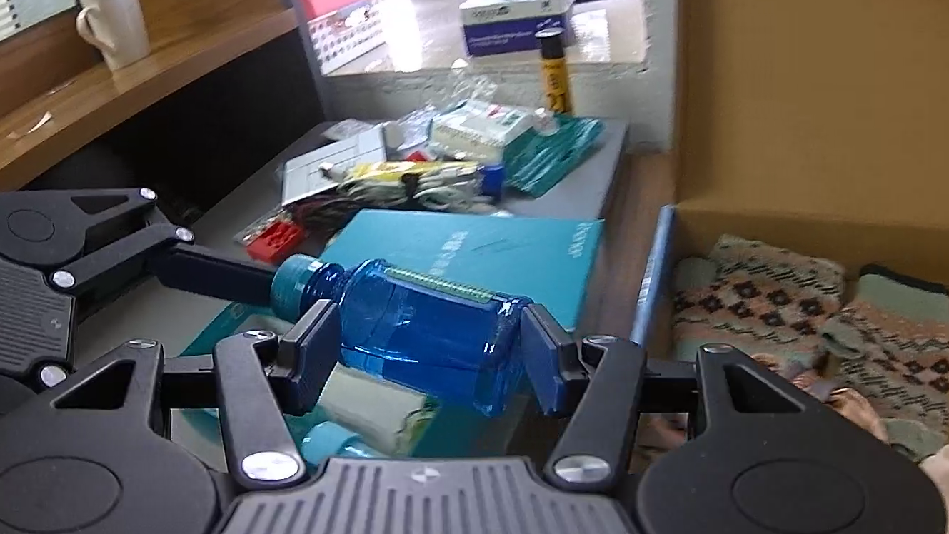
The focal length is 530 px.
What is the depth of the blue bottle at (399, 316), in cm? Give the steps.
Actual size ≈ 3.0 cm
Edge pixels: (383, 377), (411, 272)
Apparent size = √((411 − 383)² + (377 − 272)²) = 109 px
Depth = focal length × actual size / apparent size = 530 × 3.0 / 109 = 14.6 cm
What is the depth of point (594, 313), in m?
0.278
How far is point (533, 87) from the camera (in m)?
0.588
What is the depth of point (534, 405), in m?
0.270
